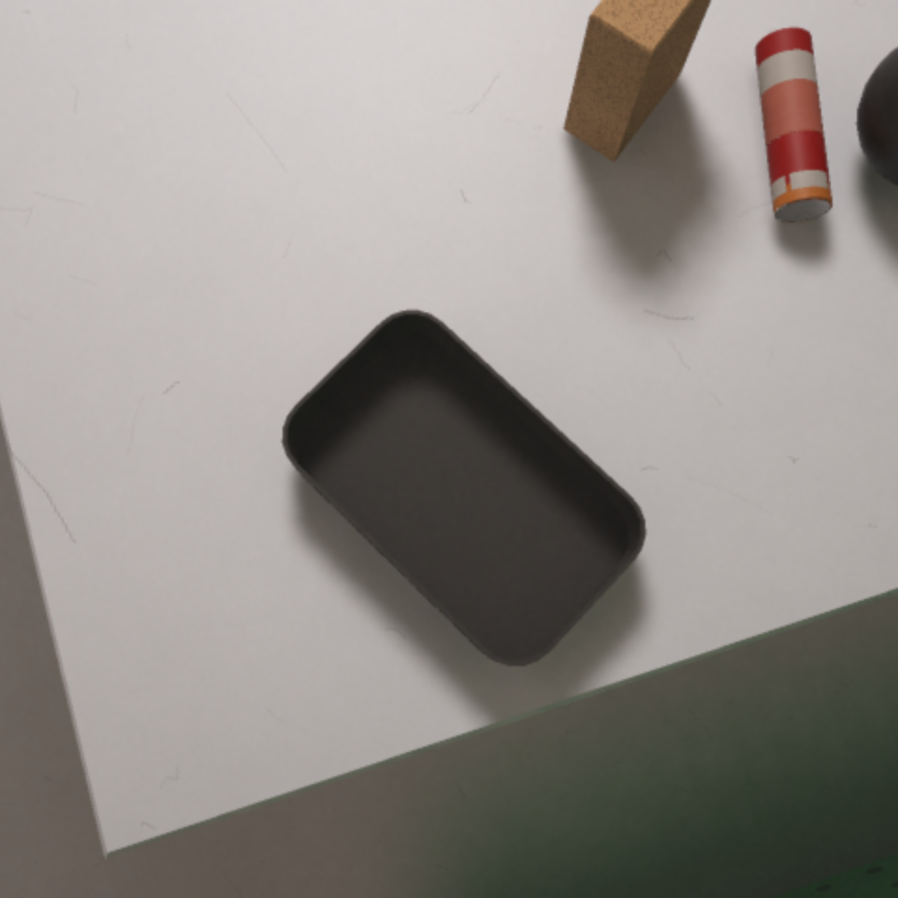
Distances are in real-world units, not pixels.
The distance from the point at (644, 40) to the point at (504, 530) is 6.7 inches.
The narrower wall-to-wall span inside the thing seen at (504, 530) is 2.7 inches.
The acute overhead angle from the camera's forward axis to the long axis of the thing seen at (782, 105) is 3 degrees.
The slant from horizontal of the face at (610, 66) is 90 degrees.
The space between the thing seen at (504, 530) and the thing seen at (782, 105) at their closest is 4.8 inches.
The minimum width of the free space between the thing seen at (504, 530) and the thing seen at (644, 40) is 3.9 inches.
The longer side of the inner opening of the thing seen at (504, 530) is 4.6 inches.
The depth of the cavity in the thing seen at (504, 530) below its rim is 0.9 inches.
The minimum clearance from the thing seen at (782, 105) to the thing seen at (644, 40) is 1.1 inches.
